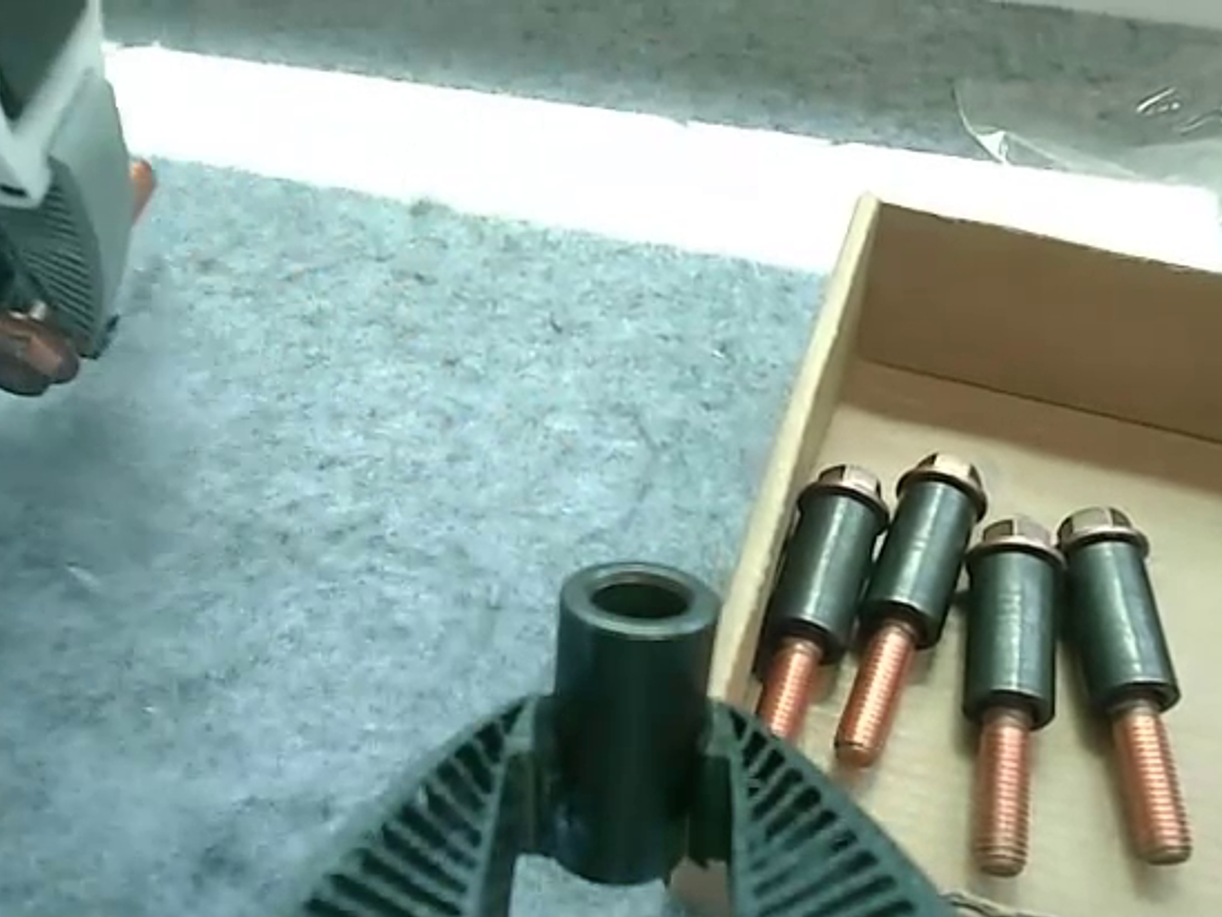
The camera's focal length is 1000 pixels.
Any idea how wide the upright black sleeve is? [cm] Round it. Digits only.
2

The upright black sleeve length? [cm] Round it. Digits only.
4

